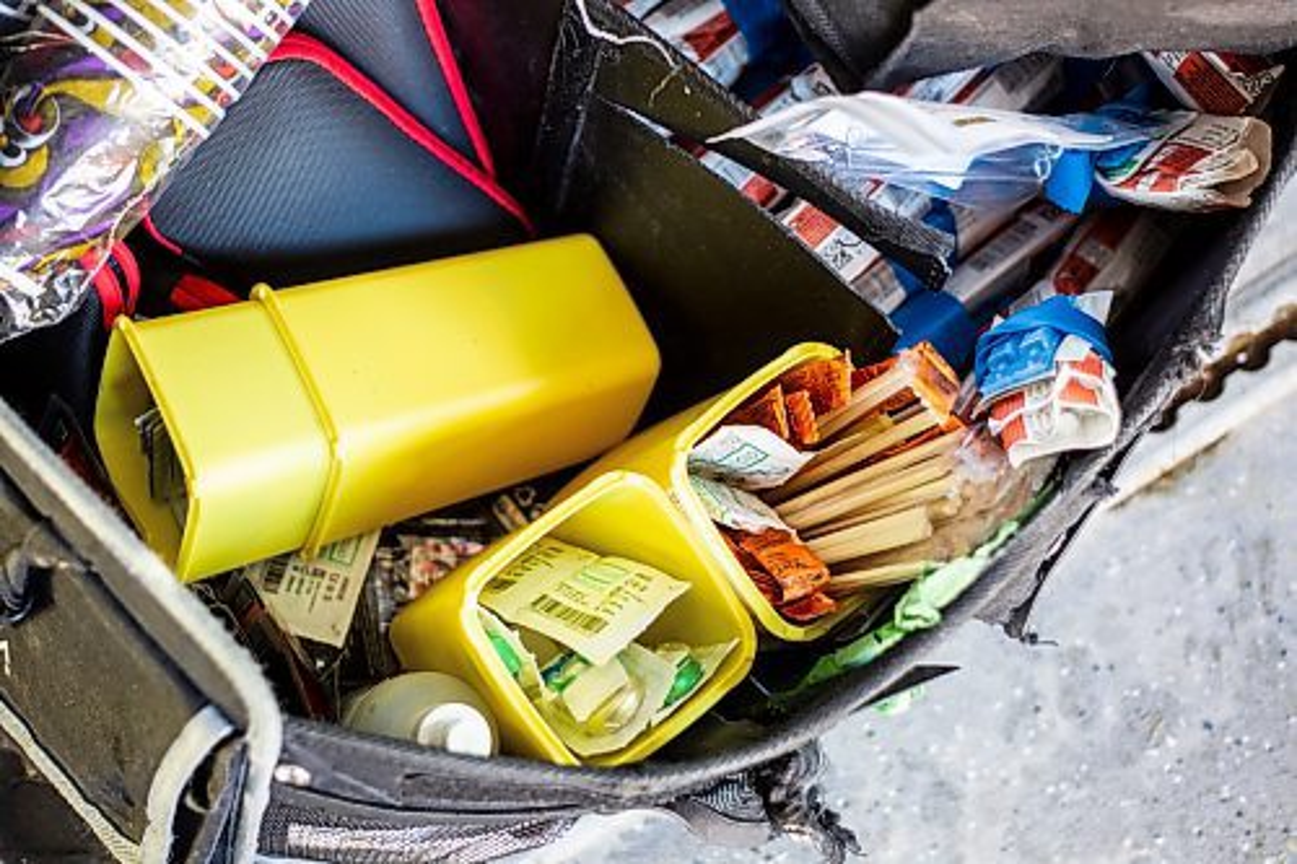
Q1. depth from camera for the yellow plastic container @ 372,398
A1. Approximately 97.5 cm.

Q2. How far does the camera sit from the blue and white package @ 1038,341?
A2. Approximately 94.8 cm.

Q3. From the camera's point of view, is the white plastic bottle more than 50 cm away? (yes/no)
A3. Yes.

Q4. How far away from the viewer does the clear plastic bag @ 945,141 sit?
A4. Approximately 97.2 cm.

